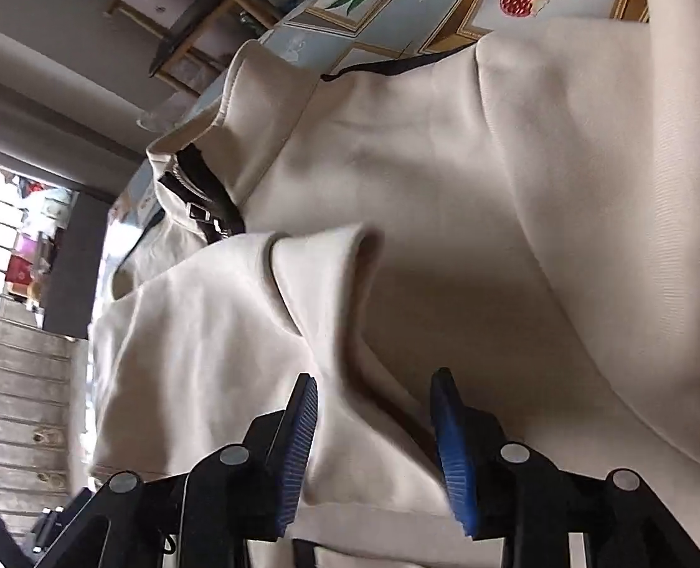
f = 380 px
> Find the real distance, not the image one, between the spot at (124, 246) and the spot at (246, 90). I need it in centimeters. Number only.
30.4
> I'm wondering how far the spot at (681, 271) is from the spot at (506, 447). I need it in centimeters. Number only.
6.8
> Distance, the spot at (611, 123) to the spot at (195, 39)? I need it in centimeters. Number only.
121.6
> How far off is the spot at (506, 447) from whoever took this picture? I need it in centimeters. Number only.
7.2
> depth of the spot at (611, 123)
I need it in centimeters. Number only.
10.0
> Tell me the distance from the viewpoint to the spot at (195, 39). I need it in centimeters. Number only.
92.5
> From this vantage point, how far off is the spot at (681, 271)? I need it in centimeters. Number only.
7.4
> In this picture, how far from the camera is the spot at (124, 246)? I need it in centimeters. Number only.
41.1
